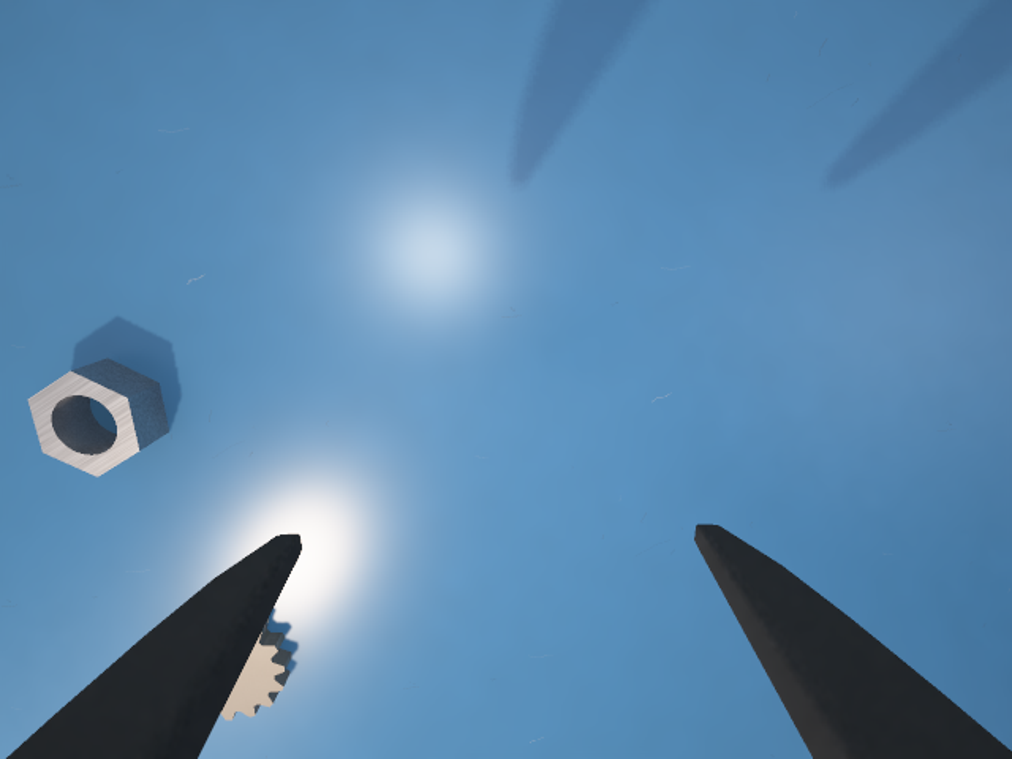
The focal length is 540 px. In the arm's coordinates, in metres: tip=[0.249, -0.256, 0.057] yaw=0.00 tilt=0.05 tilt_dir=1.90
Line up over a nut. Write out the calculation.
Nut: at (81, 429)
Where the gripper would land: (500, 406)
Gap right in the picture ≈ -0.144 m
Gap up in the picture ≈ -0.004 m
Picture right, in the arm's axes = (cos(yaw), sin(yaw)) = (cos(0.00), sin(0.00)) = (1.000, 0.000)
Picture up, in the arm's axes = (-sin(yaw), cos(yaw)) = (0.000, 1.000)
Move = gap right × picture right + gap up × picture up = -0.144 × (1.000, 0.000) + (-0.004) × (0.000, 1.000) = (-0.144, -0.004) m
Target = tip + move = (0.249, -0.256) + (-0.144, -0.004) = (0.105, -0.260) m
Distance to move = √((-0.144)² + (-0.004)²) = 0.144 m
Lined up to begin with (within 0.02 m)? 0.144 ≥ 0.02, so no
